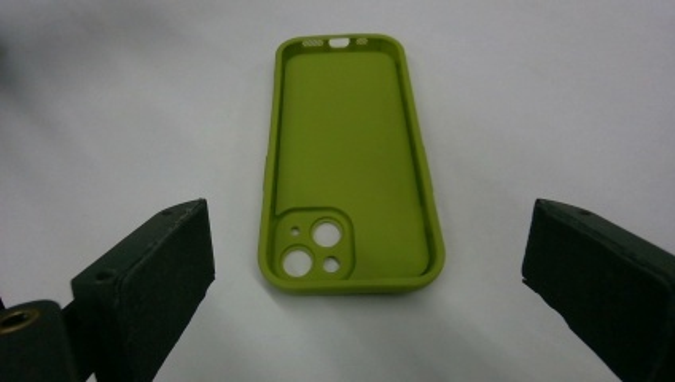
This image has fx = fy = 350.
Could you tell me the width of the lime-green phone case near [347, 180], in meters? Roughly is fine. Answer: Roughly 0.08 meters.
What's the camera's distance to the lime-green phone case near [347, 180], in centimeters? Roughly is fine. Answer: About 17 centimeters from the camera.
